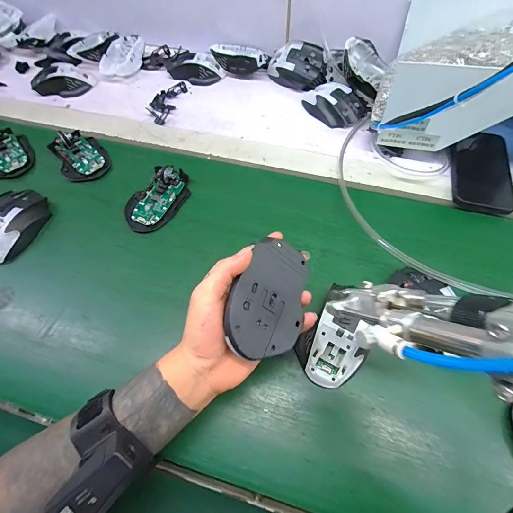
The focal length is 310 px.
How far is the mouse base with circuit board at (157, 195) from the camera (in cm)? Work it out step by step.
Endpoints: (182, 170), (133, 231)
True size ≈ 11.5 cm
Apparent size = √((182 − 133)² + (231 − 170)²) = 78 px
Depth = focal length × true size / apparent size = 310 × 11.5 / 78 = 45.7 cm
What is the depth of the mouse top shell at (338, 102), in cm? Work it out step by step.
Endpoints: (316, 87), (354, 124)
True size ≈ 9.3 cm
Apparent size = √((354 − 316)² + (124 − 87)²) = 53 px
Depth = focal length × true size / apparent size = 310 × 9.3 / 53 = 54.4 cm
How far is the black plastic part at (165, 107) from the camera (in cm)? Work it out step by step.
Endpoints: (184, 81), (154, 121)
True size ≈ 9.2 cm
Apparent size = √((184 − 154)² + (121 − 81)²) = 50 px
Depth = focal length × true size / apparent size = 310 × 9.2 / 50 = 57.0 cm
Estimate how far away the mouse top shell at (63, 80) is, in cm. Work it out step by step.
Endpoints: (32, 78), (95, 83)
True size ≈ 12.2 cm
Apparent size = √((95 − 32)² + (83 − 78)²) = 63 px
Depth = focal length × true size / apparent size = 310 × 12.2 / 63 = 60.0 cm
